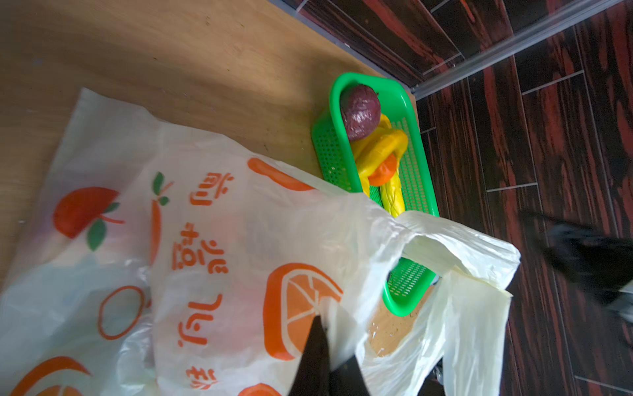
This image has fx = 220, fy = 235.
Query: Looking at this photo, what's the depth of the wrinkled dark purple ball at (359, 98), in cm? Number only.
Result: 31.5
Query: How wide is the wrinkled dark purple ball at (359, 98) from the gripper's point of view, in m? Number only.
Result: 0.059
